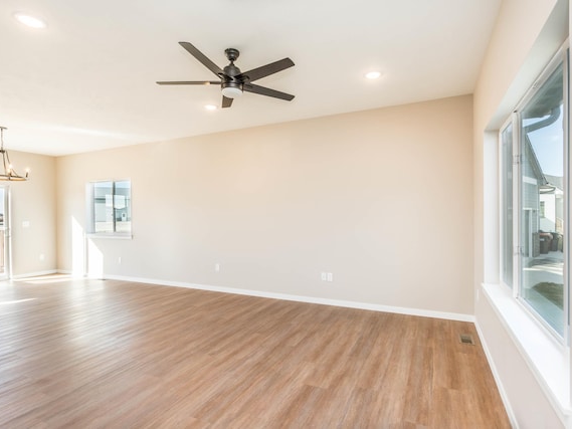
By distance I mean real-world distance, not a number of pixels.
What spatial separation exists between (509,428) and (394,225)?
2.47m

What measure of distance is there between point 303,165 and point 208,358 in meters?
2.91

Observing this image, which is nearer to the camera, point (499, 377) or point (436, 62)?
point (499, 377)

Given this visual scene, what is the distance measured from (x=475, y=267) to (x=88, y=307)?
17.2ft

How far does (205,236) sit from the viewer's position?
5.43 metres

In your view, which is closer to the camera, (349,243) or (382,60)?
(382,60)

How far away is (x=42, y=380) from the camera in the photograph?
8.17 ft

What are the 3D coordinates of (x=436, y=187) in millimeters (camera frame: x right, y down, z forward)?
(1934, -349, 3716)

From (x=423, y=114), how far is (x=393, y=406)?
3325mm

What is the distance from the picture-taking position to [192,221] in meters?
5.56

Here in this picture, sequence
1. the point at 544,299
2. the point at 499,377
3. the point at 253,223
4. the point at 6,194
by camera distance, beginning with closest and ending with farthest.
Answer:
the point at 544,299 → the point at 499,377 → the point at 253,223 → the point at 6,194

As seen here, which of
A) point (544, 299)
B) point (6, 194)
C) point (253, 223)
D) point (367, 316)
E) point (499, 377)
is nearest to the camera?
point (544, 299)

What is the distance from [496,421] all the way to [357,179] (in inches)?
117

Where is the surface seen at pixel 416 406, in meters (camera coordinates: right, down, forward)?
(0.91, 1.34, 2.03)

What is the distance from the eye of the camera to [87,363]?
2.76m

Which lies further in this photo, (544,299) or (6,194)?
(6,194)

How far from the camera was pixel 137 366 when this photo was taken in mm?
2679

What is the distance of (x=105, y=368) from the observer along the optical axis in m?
2.66

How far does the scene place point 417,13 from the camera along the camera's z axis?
2.13 meters

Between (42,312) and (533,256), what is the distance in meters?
5.67

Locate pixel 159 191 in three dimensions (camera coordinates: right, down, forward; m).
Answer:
(-2.48, -0.46, 5.93)

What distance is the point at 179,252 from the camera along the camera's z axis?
5703mm

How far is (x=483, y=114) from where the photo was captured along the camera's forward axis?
2.82 metres
